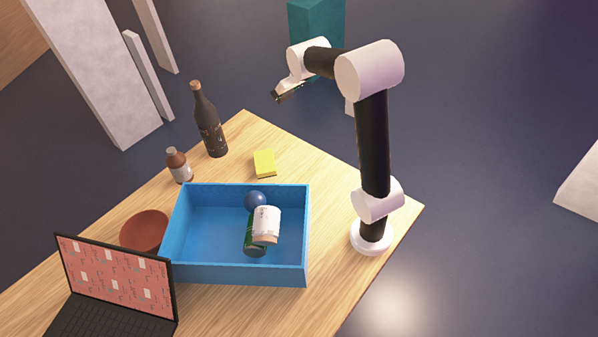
Operator: What distance separates the surface at x=550, y=297 from the ball at pixel x=253, y=200? (in centimetres)
Robot: about 138.7 centimetres
Operator: Quick one: depth of the surface at x=120, y=188? (in centimetres)
Robot: about 208.5 centimetres
Operator: am i right that the jar at pixel x=265, y=225 is further from camera than the surface at x=113, y=241
Write 1 for yes and 0 for no.
Robot: 0
